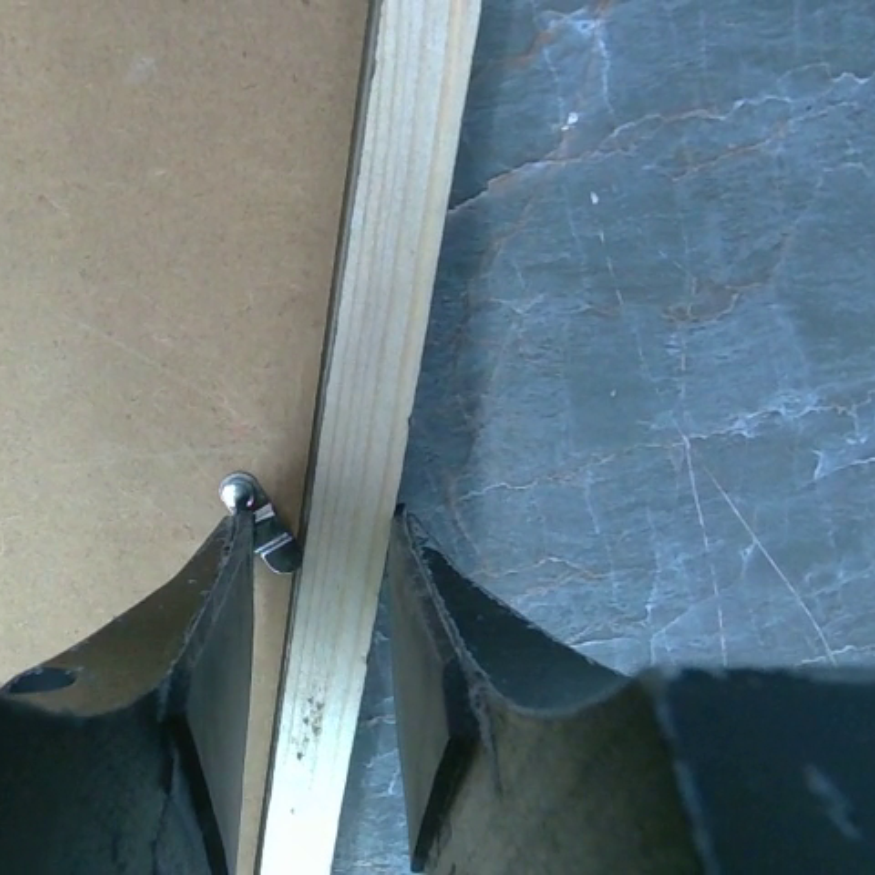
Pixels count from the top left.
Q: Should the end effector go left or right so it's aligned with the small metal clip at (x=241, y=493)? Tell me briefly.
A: Left, judging by the image.
